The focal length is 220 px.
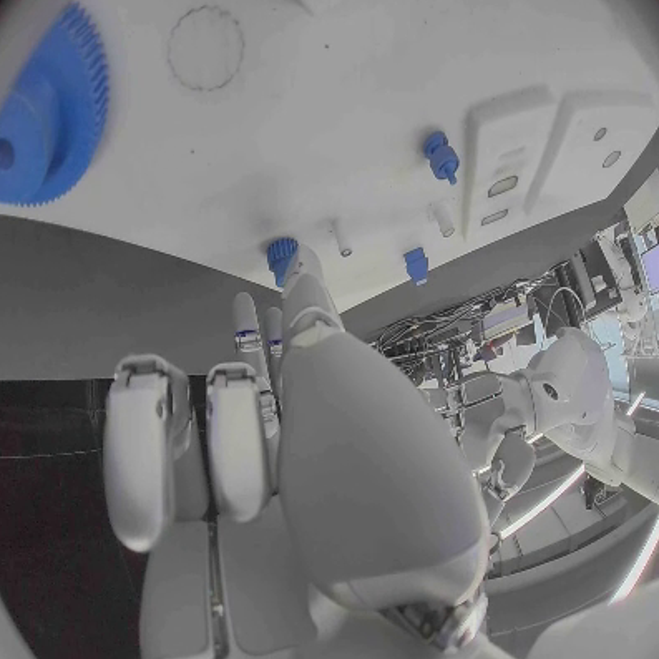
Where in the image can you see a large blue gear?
[42,122]

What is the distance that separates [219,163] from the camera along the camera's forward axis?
77 mm

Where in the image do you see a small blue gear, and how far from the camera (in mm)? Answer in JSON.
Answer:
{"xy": [283, 258], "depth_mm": 130}

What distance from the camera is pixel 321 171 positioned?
0.098 metres

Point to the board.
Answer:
[341, 72]

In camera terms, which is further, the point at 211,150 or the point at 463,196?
the point at 463,196

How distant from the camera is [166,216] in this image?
0.286 ft

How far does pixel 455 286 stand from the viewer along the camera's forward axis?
34.7 centimetres

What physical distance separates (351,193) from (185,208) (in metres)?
0.085

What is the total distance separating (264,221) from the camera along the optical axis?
116 millimetres

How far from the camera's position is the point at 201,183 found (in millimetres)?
81

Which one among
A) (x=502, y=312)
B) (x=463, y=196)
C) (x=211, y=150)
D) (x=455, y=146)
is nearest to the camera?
(x=211, y=150)

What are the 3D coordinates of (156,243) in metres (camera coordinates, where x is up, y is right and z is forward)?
(0.039, -0.093, 0.098)

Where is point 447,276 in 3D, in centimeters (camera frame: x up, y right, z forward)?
(6.3, 16.7, 28.9)

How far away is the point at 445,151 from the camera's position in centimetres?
8.6

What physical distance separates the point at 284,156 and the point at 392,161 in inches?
2.14

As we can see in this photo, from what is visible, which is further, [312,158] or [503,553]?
[503,553]

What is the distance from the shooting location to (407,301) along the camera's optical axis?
0.352m

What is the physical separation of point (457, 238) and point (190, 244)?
0.214m

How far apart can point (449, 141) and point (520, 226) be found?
6.37 inches
